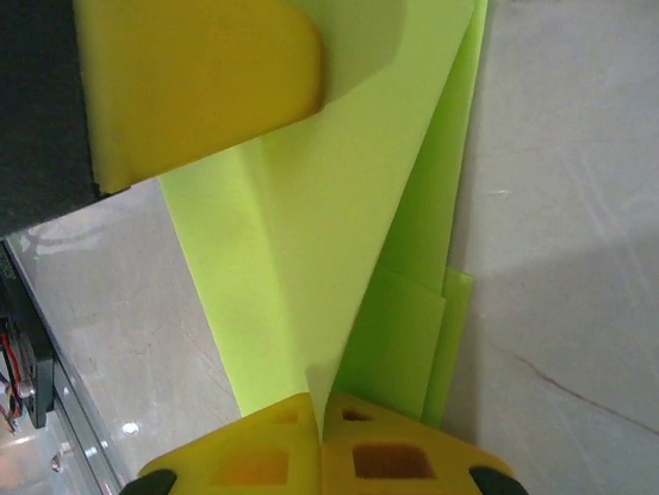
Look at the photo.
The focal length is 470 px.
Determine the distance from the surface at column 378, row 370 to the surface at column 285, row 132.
47 mm

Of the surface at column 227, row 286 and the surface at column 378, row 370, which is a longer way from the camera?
the surface at column 227, row 286

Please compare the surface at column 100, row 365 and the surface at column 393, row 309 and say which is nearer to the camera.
the surface at column 393, row 309

